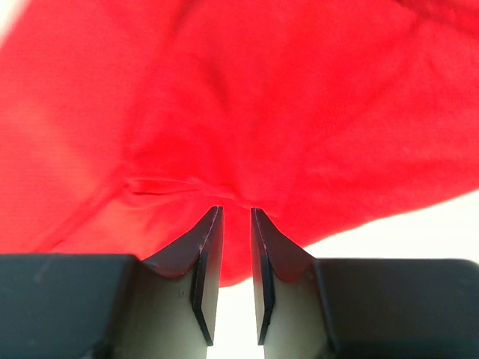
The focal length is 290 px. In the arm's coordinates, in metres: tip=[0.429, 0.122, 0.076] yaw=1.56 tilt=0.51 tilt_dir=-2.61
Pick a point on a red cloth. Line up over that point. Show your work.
Red cloth: pixel (326, 114)
Spot straight below the gripper: (255, 179)
Error right in the image ≈ 0.039 m
Error up in the image ≈ 0.044 m
Image right, in the arm's axes = (cos(yaw), sin(yaw)) = (cos(1.56), sin(1.56)) = (0.011, 1.000)
Image up, in the arm's axes = (-sin(yaw), cos(yaw)) = (-1.000, 0.011)
Move = error right × image right + error up × image up = 0.039 × (0.011, 1.000) + 0.044 × (-1.000, 0.011) = (-0.044, 0.039) m
Goal = tip + move = (0.429, 0.122) + (-0.044, 0.039) = (0.385, 0.161) m
Length of the move = √((-0.044)² + 0.039²) = 0.059 m
Lined up to begin with (within 0.02 m)? 0.059 ≥ 0.02, so no
